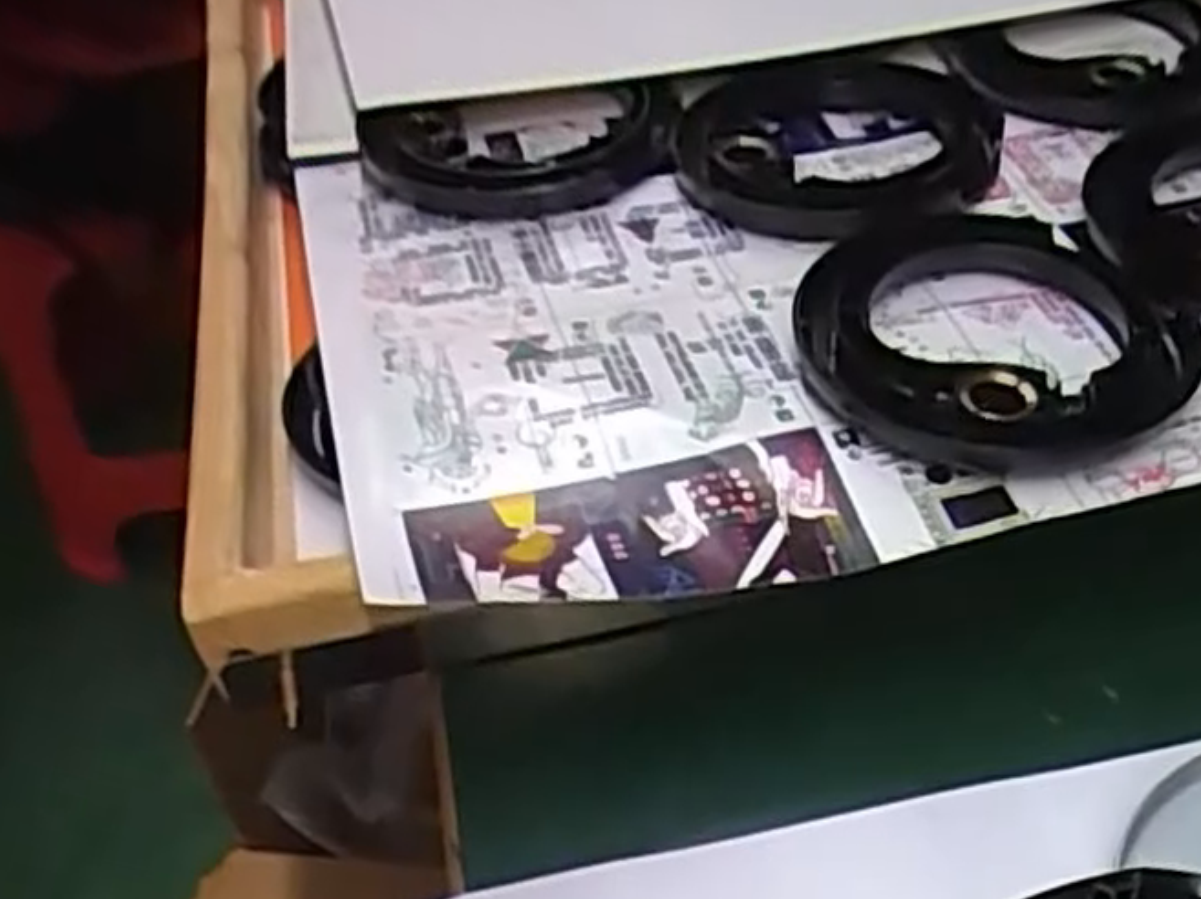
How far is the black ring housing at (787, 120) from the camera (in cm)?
53.3
